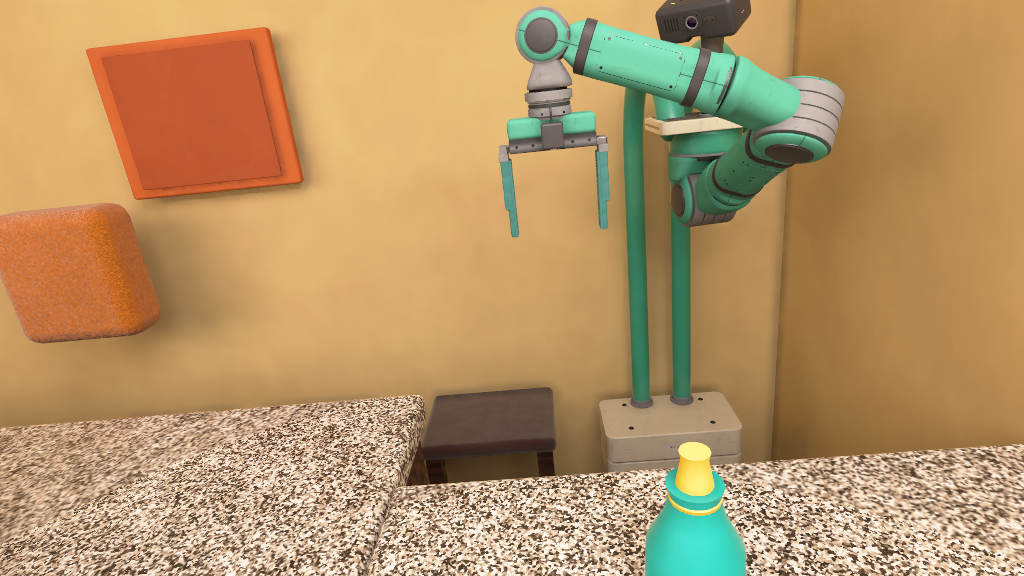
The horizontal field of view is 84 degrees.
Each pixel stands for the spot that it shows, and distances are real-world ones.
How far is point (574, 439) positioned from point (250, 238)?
136.3 centimetres

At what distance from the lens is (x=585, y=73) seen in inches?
31.35

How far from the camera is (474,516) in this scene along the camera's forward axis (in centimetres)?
85.3

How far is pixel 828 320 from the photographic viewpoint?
1612mm

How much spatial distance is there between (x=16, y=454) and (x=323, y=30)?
1.310 m

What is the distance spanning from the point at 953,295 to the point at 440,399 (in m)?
1.533

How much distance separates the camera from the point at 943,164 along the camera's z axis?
110.1 centimetres

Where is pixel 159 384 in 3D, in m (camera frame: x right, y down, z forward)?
(-1.316, 0.360, 2.120)

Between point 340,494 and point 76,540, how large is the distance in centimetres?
41.2

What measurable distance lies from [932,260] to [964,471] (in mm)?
497

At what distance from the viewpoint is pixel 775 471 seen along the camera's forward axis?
2.874 feet

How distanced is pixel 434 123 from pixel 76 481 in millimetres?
1266

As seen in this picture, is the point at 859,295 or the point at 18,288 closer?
the point at 859,295

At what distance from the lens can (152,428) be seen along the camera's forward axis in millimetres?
1204

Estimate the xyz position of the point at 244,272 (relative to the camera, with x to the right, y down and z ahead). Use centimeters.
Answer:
(-92.3, -5.4, 196.0)

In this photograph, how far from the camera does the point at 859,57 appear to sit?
1347mm

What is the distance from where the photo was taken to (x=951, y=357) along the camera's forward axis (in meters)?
1.127

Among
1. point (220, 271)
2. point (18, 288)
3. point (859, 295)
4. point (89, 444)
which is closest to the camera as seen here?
point (89, 444)

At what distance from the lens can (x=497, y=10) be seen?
1.661m

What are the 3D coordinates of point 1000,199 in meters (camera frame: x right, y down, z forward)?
(0.837, -0.152, 0.972)

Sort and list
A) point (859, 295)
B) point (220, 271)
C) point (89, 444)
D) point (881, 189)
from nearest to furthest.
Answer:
point (89, 444) < point (881, 189) < point (859, 295) < point (220, 271)

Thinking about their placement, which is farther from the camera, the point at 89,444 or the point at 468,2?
the point at 468,2

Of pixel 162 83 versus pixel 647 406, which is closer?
pixel 162 83
